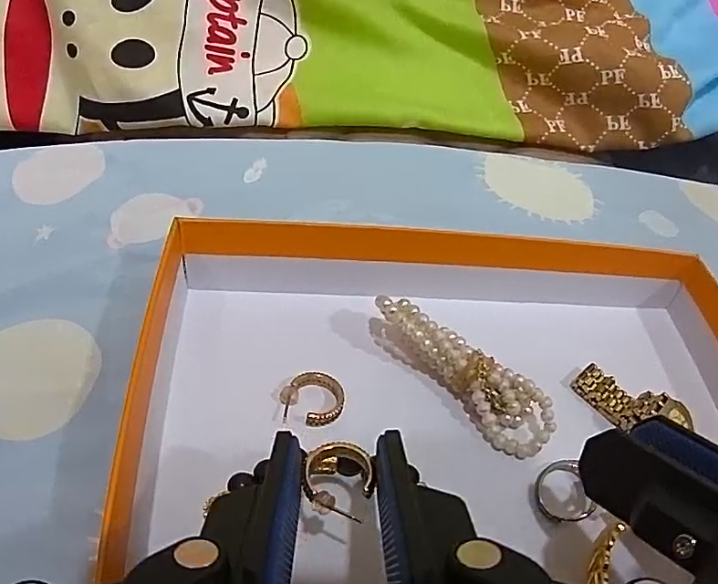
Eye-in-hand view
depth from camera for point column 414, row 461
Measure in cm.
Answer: About 15.7 centimeters.
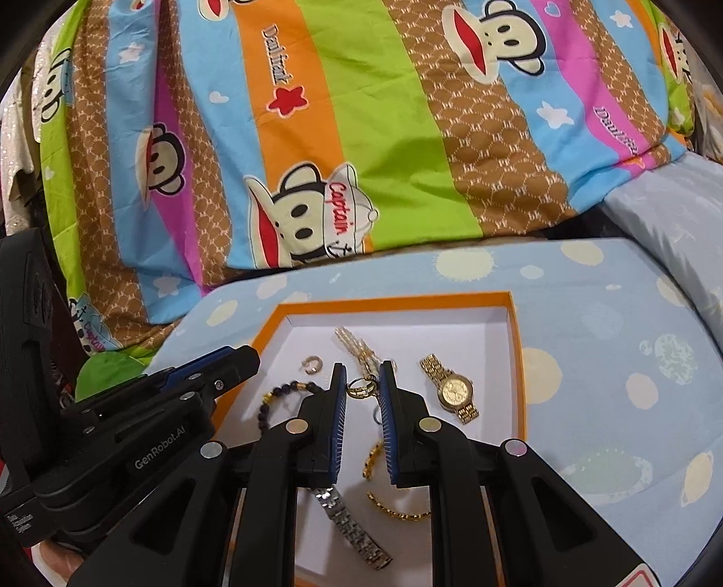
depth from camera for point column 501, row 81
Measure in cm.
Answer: About 30.1 centimeters.
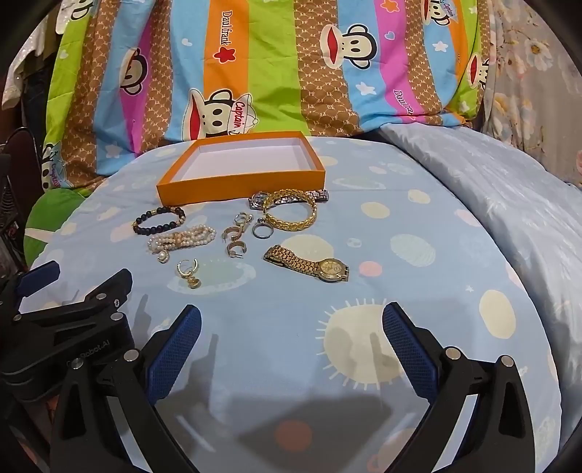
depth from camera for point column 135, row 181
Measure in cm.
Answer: About 32.6 centimeters.
